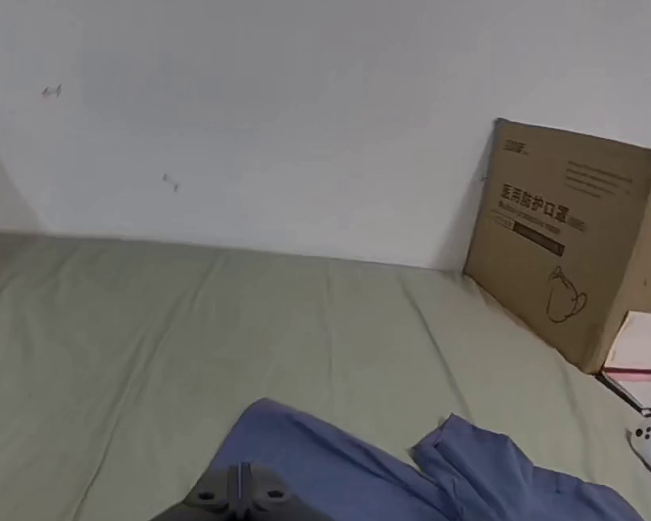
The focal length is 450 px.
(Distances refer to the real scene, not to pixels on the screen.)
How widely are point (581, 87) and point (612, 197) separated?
2.271 ft

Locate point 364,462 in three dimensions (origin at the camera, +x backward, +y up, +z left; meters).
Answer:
(-0.507, -0.238, -0.053)

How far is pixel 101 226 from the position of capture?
1.120m

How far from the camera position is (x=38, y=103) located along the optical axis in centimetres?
96.5

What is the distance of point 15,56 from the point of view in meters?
0.905

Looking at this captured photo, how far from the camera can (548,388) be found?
0.799 metres

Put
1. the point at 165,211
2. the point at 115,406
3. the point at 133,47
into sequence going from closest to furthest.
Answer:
the point at 115,406
the point at 133,47
the point at 165,211

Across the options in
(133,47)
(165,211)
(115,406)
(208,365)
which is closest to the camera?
(115,406)

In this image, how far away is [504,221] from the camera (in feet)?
4.208

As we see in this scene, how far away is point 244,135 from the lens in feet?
3.777

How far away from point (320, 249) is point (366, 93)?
460 millimetres

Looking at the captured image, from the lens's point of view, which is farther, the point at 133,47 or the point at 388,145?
the point at 388,145

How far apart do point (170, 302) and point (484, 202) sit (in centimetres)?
101.0

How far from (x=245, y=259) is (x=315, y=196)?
27.6cm

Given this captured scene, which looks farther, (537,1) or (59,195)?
(537,1)

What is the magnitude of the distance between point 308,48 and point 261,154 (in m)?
0.310

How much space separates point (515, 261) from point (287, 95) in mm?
763

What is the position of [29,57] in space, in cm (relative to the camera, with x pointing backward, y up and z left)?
(-91.8, 54.2, 73.2)

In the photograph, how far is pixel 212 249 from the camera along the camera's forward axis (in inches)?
46.02

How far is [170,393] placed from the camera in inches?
22.13

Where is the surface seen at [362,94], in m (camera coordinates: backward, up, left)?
(-1.197, 0.452, -0.111)

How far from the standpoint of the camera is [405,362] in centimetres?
79.3

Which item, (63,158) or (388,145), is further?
(388,145)
